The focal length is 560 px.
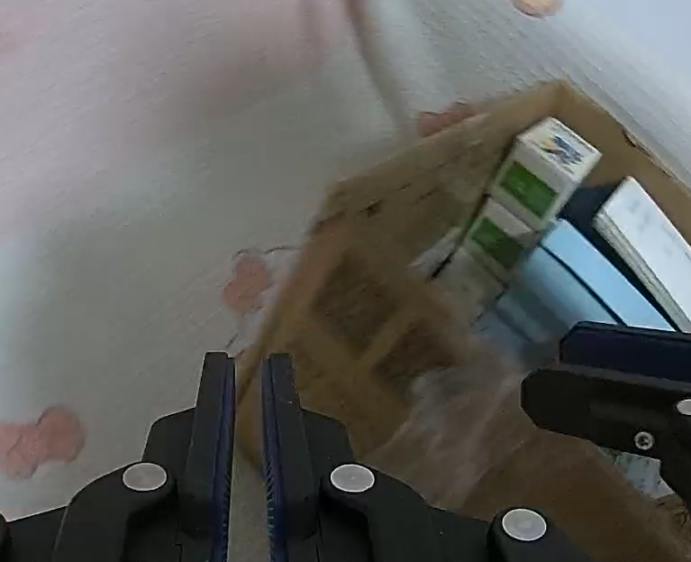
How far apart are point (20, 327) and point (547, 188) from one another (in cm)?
29.2

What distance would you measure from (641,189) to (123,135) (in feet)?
1.12

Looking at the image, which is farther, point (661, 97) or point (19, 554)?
point (661, 97)

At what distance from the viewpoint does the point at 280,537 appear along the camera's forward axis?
0.08 meters

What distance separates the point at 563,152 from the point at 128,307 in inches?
10.17

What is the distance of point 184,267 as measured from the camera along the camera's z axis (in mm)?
317

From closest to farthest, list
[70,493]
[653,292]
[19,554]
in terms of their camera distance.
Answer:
[19,554] < [70,493] < [653,292]

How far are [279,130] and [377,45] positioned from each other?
0.12 metres

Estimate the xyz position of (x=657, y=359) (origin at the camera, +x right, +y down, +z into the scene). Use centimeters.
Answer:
(11.2, 3.0, 17.5)

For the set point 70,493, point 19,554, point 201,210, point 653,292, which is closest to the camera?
point 19,554

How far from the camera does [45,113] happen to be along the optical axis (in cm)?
29.3

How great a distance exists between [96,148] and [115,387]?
0.16 m

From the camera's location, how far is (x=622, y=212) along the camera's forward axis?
0.30m

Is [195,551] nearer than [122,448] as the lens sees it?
Yes

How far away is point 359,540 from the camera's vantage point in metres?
0.08

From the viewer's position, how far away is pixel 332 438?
0.328 feet

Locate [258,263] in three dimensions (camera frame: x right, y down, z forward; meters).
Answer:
(-0.054, -0.010, 0.341)

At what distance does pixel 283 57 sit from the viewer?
1.396 ft

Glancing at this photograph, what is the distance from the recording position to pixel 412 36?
42.3 cm

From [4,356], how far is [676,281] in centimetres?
36.6

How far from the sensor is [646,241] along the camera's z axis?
293 mm

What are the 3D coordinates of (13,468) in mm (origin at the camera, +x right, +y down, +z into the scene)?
(-146, 90, 211)

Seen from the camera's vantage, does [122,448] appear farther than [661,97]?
No
